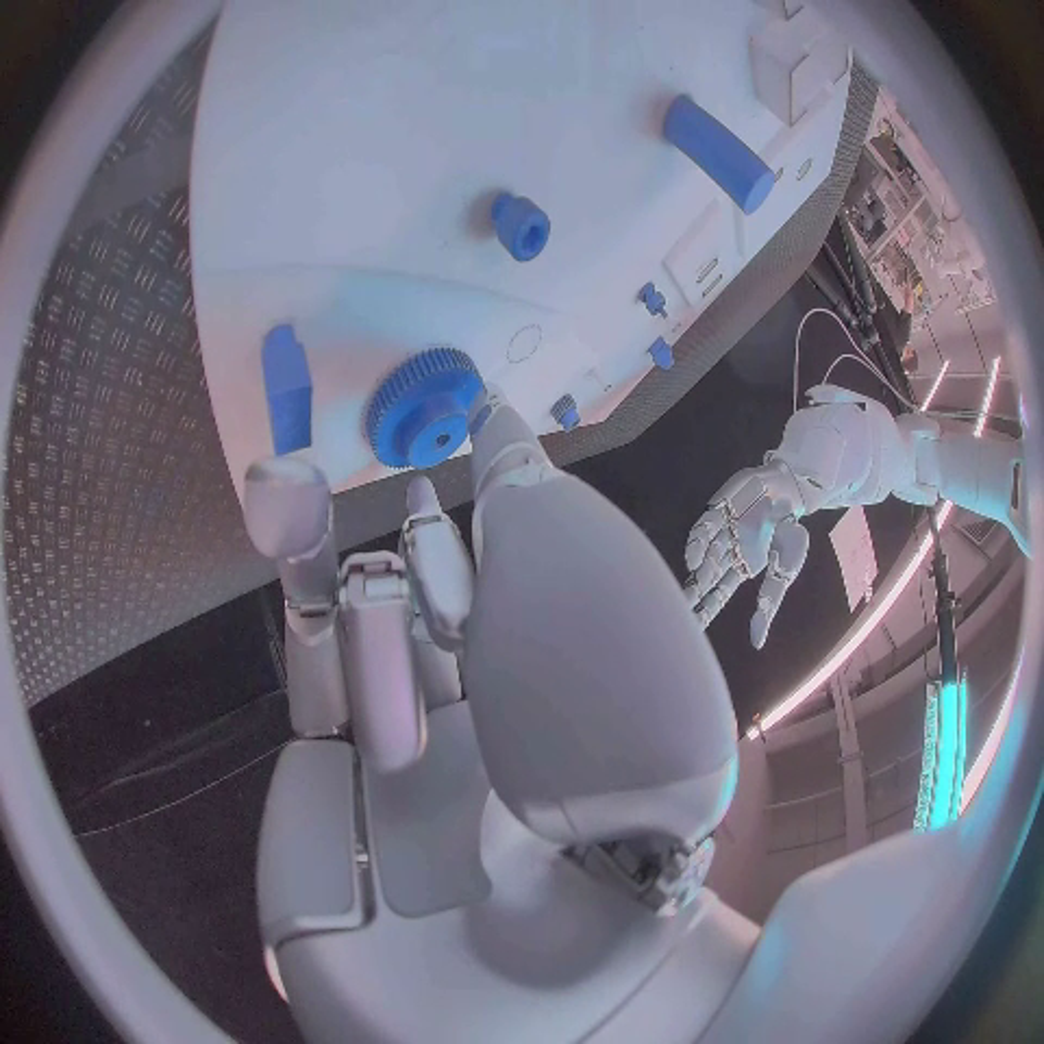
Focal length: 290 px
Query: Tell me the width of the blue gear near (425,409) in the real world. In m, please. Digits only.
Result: 0.054
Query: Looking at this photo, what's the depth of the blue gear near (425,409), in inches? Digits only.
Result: 4.5
